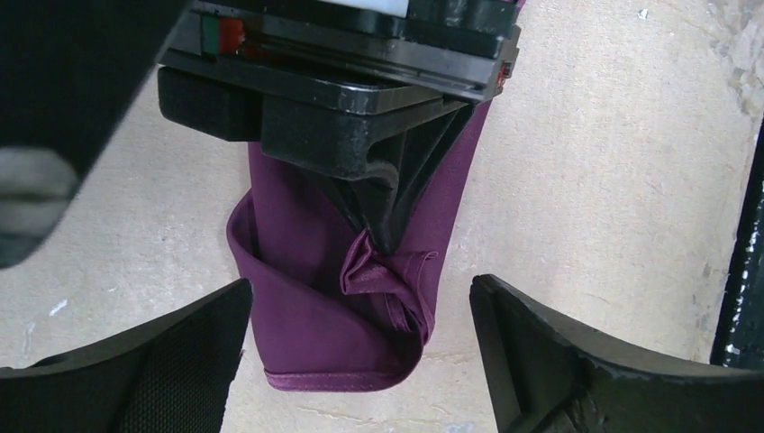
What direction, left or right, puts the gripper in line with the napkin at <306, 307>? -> Left
